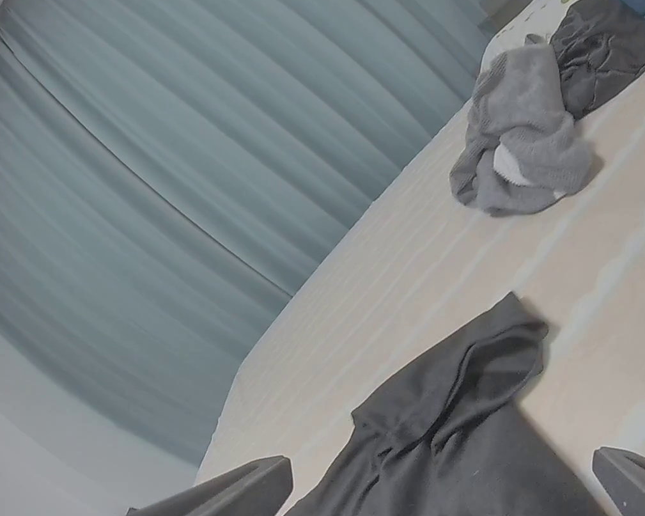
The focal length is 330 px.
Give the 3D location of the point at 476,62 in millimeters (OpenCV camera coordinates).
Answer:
(633, -916, 1290)

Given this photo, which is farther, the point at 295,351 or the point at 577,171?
the point at 295,351

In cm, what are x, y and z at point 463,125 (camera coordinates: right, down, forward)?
(36.2, -37.3, 82.1)

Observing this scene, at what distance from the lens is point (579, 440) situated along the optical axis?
0.362 ft

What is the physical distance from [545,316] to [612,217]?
9.3 centimetres

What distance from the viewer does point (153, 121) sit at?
58.35 inches

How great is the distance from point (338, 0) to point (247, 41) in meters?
0.413

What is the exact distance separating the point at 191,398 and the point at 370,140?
5.748 feet

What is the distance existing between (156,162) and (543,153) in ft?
5.413

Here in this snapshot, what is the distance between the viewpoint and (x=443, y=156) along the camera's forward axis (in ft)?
2.461

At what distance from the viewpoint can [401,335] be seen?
1.128 ft

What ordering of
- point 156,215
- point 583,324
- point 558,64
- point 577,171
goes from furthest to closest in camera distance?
point 156,215
point 558,64
point 577,171
point 583,324

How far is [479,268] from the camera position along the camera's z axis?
0.960 ft

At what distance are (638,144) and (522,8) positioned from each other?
1.304 metres

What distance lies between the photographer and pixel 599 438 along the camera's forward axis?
10.1 cm

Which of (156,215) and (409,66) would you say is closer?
(409,66)

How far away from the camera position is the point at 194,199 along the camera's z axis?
1569 mm

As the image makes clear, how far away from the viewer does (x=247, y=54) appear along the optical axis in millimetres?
1363

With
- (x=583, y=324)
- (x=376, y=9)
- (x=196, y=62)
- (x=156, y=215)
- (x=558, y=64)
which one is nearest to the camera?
(x=583, y=324)

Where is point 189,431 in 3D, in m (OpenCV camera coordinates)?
(-0.932, 1.088, 2.047)

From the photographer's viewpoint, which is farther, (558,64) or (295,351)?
(295,351)

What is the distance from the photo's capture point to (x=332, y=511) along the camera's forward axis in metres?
0.234

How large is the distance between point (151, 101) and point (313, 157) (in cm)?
80.0
